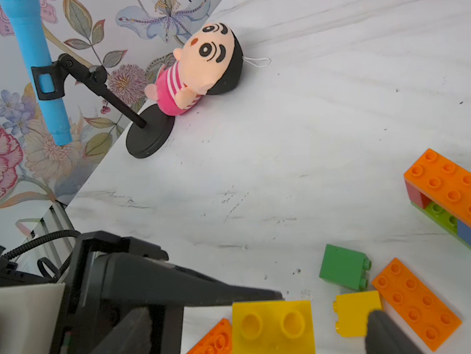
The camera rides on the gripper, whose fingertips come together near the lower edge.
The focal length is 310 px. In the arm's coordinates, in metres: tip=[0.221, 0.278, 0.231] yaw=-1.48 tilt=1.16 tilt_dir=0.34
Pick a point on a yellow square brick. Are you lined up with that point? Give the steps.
Yellow square brick: pixel (273, 336)
Where the gripper would land if lowered straight down: (283, 341)
Gap right in the image ≈ -0.003 m
Gap up in the image ≈ 0.001 m
Image right, in the arm's axes = (cos(yaw), sin(yaw)) = (cos(-1.48), sin(-1.48)) = (0.091, -0.996)
Image up, in the arm's axes = (-sin(yaw), cos(yaw)) = (0.996, 0.091)
Move = gap right * image right + gap up * image up = -0.003 * (0.091, -0.996) + 0.001 * (0.996, 0.091) = (0.001, 0.003) m
New position = tip + move = (0.221, 0.278) + (0.001, 0.003) = (0.222, 0.281) m
Length of the move = sqrt(0.001^2 + 0.003^2) = 0.003 m
Lined up (within 0.02 m)? 0.003 < 0.02, so yes
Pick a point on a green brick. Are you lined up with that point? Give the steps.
Green brick: pixel (346, 266)
Where the gripper would land if lowered straight down: (283, 341)
Gap right in the image ≈ -0.015 m, after correcting for the viewing angle (in raw pixels, the point is right of the landing spot)
Gap up in the image ≈ 0.079 m
Image right, in the arm's axes = (cos(yaw), sin(yaw)) = (cos(-1.48), sin(-1.48)) = (0.091, -0.996)
Image up, in the arm's axes = (-sin(yaw), cos(yaw)) = (0.996, 0.091)
Move = gap right * image right + gap up * image up = -0.015 * (0.091, -0.996) + 0.079 * (0.996, 0.091) = (0.077, 0.022) m
New position = tip + move = (0.221, 0.278) + (0.077, 0.022) = (0.298, 0.300) m
Length of the move = sqrt(0.077^2 + 0.022^2) = 0.080 m
Lined up (within 0.02 m)? 0.080 >= 0.02, so no
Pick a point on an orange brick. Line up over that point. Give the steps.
Orange brick: pixel (426, 313)
Where the gripper would land if lowered straight down: (283, 341)
Gap right in the image ≈ 0.041 m
Gap up in the image ≈ 0.037 m
Image right, in the arm's axes = (cos(yaw), sin(yaw)) = (cos(-1.48), sin(-1.48)) = (0.091, -0.996)
Image up, in the arm's axes = (-sin(yaw), cos(yaw)) = (0.996, 0.091)
Move = gap right * image right + gap up * image up = 0.041 * (0.091, -0.996) + 0.037 * (0.996, 0.091) = (0.041, -0.037) m
New position = tip + move = (0.221, 0.278) + (0.041, -0.037) = (0.262, 0.241) m
Length of the move = sqrt(0.041^2 + (-0.037)^2) = 0.055 m
Lined up already (within 0.02 m)? 0.055 >= 0.02, so no
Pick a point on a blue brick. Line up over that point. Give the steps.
Blue brick: pixel (468, 235)
Where the gripper would land if lowered straight down: (283, 341)
Gap right in the image ≈ 0.086 m
Gap up in the image ≈ 0.082 m
Image right, in the arm's axes = (cos(yaw), sin(yaw)) = (cos(-1.48), sin(-1.48)) = (0.091, -0.996)
Image up, in the arm's axes = (-sin(yaw), cos(yaw)) = (0.996, 0.091)
Move = gap right * image right + gap up * image up = 0.086 * (0.091, -0.996) + 0.082 * (0.996, 0.091) = (0.089, -0.078) m
New position = tip + move = (0.221, 0.278) + (0.089, -0.078) = (0.310, 0.200) m
Length of the move = sqrt(0.089^2 + (-0.078)^2) = 0.118 m
Lined up already (within 0.02 m)? 0.118 >= 0.02, so no
